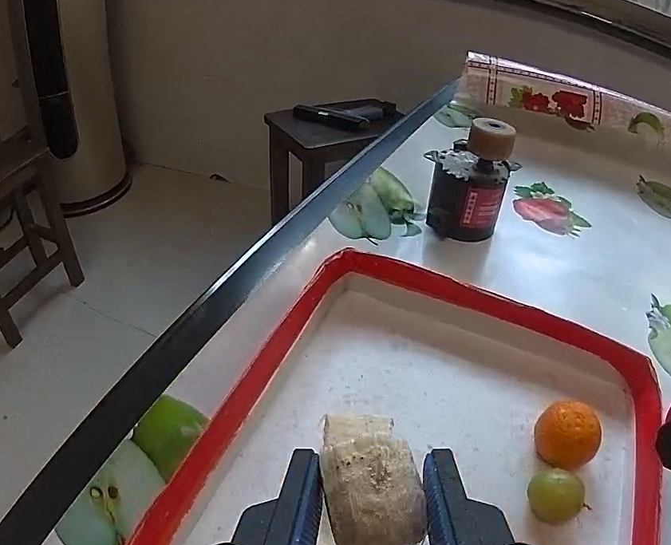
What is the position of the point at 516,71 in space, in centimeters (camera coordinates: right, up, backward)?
(20.0, 23.6, -50.5)

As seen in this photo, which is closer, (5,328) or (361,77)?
(5,328)

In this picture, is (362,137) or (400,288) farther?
(362,137)

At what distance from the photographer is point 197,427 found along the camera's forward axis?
0.710 ft

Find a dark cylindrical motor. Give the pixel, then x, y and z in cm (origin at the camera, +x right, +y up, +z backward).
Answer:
(469,183), at (9.6, 6.6, -34.6)

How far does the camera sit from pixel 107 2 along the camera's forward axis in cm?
162.4

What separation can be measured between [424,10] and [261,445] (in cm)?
137.2

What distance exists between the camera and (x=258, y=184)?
6.241 ft

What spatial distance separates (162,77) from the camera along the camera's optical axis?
175.5 cm

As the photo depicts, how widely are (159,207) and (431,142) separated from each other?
1.540m

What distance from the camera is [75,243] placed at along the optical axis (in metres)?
1.614

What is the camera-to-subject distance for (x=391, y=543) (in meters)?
0.099

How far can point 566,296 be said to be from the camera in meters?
0.332

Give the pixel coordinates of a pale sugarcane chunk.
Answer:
(376, 492)

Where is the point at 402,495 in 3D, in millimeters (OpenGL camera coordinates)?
(15, -50, -103)

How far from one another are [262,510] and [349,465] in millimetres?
24

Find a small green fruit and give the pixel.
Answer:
(555,496)

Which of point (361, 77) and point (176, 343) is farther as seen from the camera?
point (361, 77)

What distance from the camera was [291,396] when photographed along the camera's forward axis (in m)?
0.248

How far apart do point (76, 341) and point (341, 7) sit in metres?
1.251

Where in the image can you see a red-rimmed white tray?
(488, 302)
